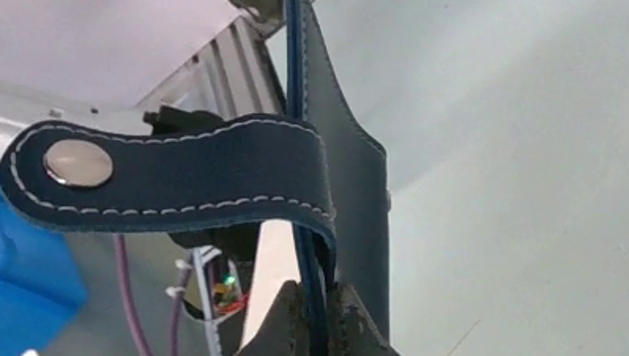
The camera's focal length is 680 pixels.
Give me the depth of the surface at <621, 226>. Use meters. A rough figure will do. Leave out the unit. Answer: 0.42
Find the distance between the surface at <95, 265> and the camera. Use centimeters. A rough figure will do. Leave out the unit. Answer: 74
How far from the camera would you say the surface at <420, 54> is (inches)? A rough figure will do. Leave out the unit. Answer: 23
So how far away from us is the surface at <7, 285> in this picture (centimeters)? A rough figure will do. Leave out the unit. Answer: 65
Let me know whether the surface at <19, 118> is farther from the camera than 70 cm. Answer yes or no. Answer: no
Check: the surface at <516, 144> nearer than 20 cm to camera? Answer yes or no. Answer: no
